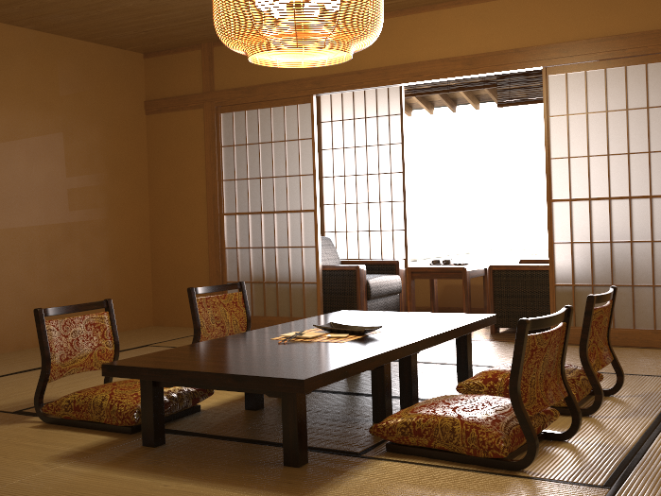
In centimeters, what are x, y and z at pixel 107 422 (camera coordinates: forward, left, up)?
(379, 99, -78)

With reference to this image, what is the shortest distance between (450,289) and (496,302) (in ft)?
5.36

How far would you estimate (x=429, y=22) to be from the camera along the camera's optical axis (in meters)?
6.21

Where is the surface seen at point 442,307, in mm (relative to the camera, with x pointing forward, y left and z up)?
(8088, -1077, -573)

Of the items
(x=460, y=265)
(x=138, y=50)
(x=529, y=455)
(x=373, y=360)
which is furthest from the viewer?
(x=138, y=50)

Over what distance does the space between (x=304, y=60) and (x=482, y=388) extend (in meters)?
1.82

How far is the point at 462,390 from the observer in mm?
3996

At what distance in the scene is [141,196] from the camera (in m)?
7.64

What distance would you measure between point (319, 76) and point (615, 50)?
7.62ft

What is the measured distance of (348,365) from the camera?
326 cm

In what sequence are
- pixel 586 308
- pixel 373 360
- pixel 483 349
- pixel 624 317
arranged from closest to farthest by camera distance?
1. pixel 373 360
2. pixel 586 308
3. pixel 483 349
4. pixel 624 317

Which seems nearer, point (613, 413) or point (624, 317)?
point (613, 413)

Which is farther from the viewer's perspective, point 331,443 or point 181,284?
point 181,284

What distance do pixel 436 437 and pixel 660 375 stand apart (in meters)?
2.01

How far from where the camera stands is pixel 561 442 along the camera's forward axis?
3.34 meters

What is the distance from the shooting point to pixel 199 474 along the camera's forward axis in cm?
312

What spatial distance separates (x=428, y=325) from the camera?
14.2 feet

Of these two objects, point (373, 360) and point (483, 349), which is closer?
point (373, 360)

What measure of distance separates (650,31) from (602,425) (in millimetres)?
2976

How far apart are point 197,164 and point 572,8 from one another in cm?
346

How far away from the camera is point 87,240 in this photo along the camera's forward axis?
7.10 meters

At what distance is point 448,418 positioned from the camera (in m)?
3.19

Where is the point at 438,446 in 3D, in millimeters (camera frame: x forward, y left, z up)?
(3163, -405, -744)
